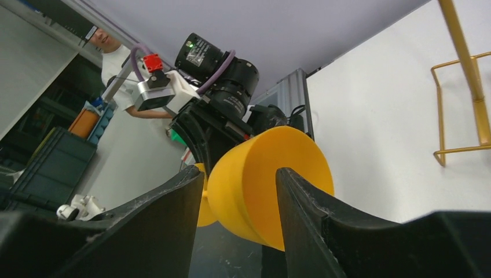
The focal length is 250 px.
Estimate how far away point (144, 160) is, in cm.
247.1
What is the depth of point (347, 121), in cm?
52.5
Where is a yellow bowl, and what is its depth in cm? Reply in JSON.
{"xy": [242, 200], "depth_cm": 14.9}
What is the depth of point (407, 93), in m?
0.460
